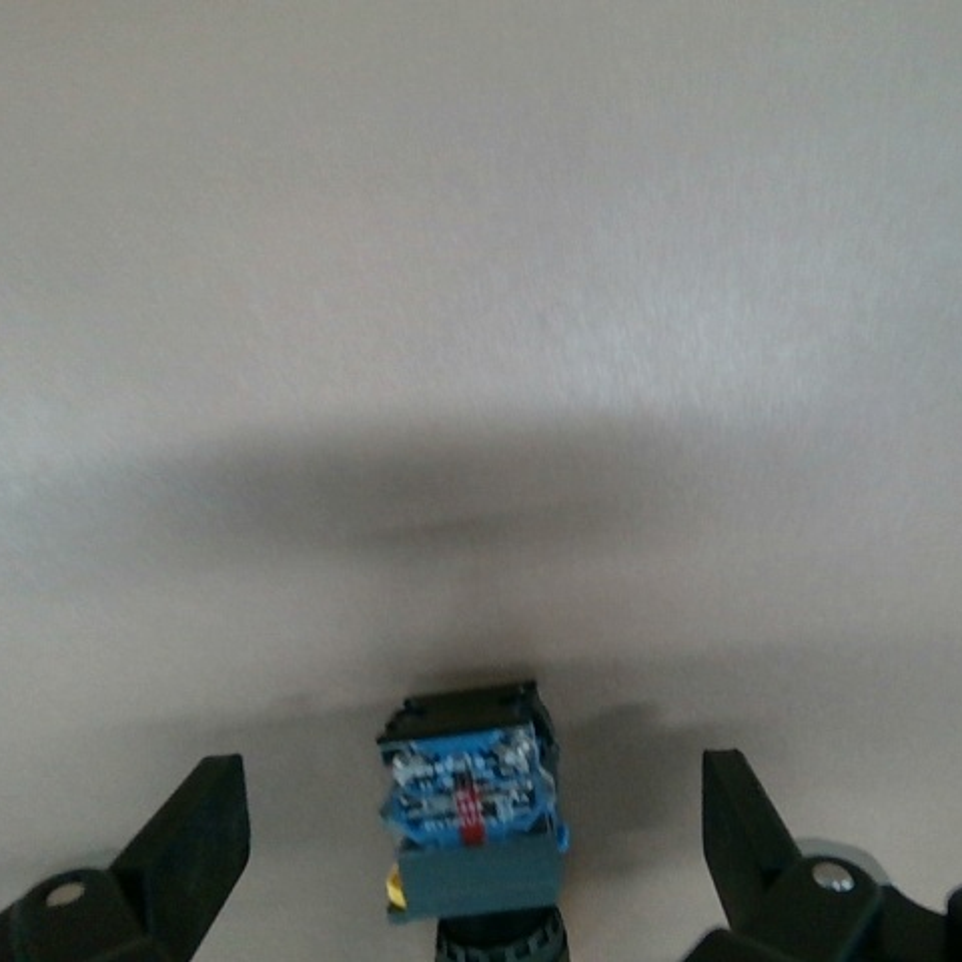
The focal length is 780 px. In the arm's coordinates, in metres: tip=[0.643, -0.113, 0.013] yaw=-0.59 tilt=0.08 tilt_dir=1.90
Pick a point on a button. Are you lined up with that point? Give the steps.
Button: at (465, 812)
Going straight down, the gripper lands at: (474, 766)
Offset right in the picture ≈ 0.000 m
Offset up in the picture ≈ -0.005 m
Picture right, in the arm's axes = (cos(yaw), sin(yaw)) = (cos(-0.59), sin(-0.59)) = (0.831, -0.556)
Picture up, in the arm's axes = (-sin(yaw), cos(yaw)) = (0.556, 0.831)
Move = offset right × picture right + offset up × picture up = 0.000 × (0.831, -0.556) + (-0.005) × (0.556, 0.831) = (-0.003, -0.004) m
New position = tip + move = (0.643, -0.113) + (-0.003, -0.004) = (0.640, -0.117) m
Length of the move = √((-0.003)² + (-0.004)²) = 0.005 m
Lined up (within 0.02 m)? 0.005 < 0.02, so yes
